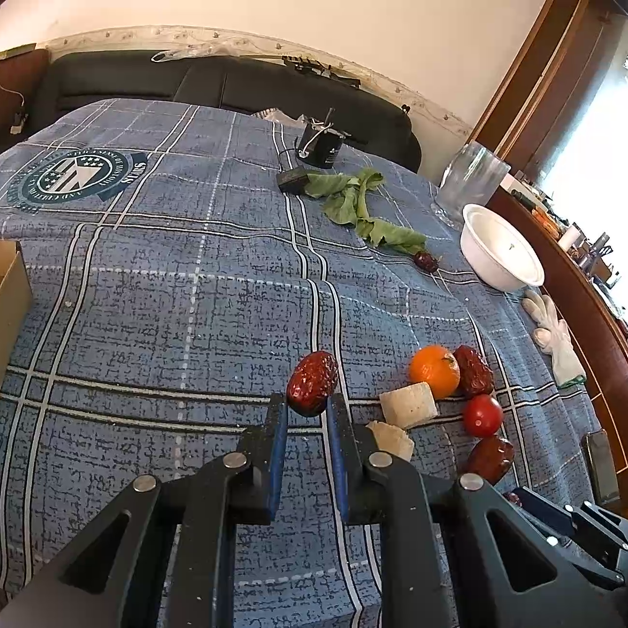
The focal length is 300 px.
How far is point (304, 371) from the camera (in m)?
0.125
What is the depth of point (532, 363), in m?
0.264
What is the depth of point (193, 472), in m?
0.108
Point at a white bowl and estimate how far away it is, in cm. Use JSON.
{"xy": [503, 271], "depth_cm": 29.8}
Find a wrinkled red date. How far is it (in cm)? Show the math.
Pixel: (313, 382)
Edge pixels: (292, 372), (332, 392)
Span in pixels = √((332 - 292)² + (392 - 372)²) = 45 px
Real span ≈ 1.9 cm
Distance = focal length · real span / span in pixels = 300 · 1.9 / 45 = 12.7 cm
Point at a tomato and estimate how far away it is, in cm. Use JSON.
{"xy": [482, 415], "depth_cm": 16.2}
